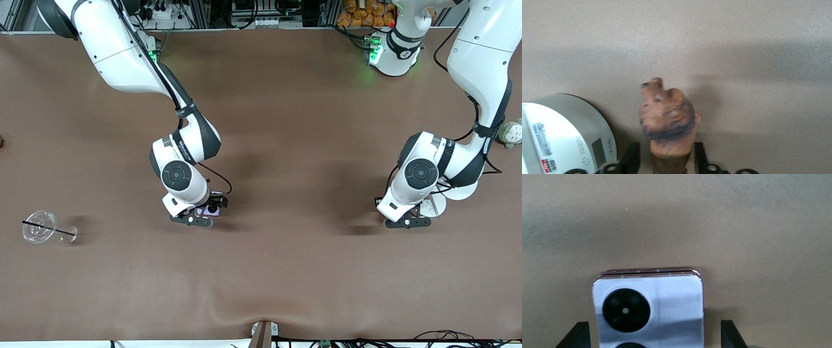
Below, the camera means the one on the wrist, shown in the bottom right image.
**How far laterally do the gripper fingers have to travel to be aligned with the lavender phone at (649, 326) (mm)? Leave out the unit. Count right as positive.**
-3

